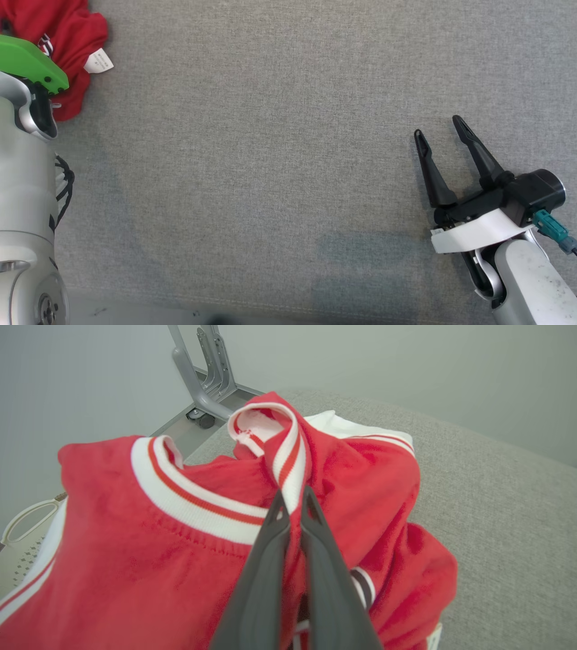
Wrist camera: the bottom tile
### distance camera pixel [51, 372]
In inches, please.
14.8 in.

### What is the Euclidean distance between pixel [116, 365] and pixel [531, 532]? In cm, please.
70.2 cm.

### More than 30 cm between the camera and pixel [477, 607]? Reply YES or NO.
NO.

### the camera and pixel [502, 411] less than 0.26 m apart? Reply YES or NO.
NO.

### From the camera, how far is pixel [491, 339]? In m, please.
0.351 m.

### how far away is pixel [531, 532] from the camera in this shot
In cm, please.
14.6 cm.

